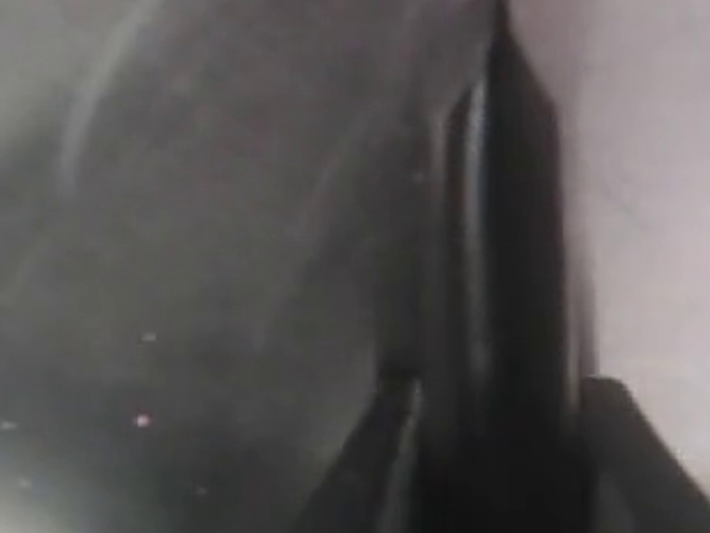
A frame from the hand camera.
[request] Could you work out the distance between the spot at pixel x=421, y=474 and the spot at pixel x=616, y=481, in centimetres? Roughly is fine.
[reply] 2 centimetres or so.
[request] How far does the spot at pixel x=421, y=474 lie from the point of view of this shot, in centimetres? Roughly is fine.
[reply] About 12 centimetres from the camera.
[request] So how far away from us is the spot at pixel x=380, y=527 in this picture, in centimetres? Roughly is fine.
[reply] Roughly 10 centimetres.
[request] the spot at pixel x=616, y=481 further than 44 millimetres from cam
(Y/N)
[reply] Y
